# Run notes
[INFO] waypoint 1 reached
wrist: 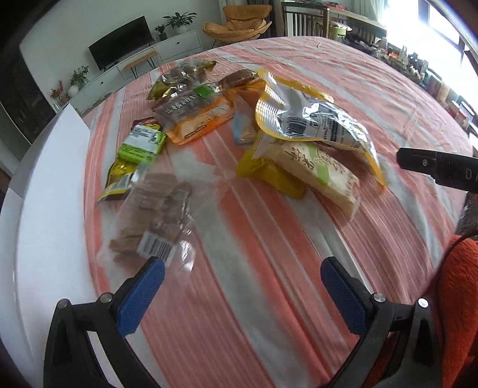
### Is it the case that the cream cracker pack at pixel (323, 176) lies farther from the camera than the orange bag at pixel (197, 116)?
No.

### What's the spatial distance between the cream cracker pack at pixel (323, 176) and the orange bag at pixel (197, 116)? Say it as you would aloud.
Eighteen centimetres.

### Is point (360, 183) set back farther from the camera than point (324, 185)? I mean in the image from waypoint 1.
Yes.

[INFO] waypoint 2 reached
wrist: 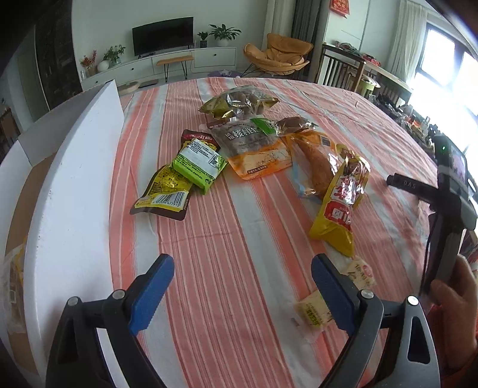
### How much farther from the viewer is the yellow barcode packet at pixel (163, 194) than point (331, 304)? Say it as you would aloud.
Eleven centimetres.

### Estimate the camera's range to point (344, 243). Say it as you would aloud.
Seventeen centimetres.

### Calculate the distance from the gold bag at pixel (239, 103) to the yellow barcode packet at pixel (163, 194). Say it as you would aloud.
Nineteen centimetres.

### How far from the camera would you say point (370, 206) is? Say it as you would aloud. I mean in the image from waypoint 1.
Fourteen centimetres.

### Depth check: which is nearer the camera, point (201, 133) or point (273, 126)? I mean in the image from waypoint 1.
Point (273, 126).

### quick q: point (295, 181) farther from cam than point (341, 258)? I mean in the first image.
Yes.

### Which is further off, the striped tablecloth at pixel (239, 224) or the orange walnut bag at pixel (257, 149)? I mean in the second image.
The orange walnut bag.

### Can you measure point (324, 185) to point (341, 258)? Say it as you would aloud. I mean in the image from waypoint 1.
Six centimetres.

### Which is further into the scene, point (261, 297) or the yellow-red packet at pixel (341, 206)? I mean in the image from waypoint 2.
The yellow-red packet at pixel (341, 206).

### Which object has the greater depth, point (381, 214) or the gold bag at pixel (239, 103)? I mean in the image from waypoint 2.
The gold bag at pixel (239, 103).

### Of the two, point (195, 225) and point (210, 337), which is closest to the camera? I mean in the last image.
Point (210, 337).

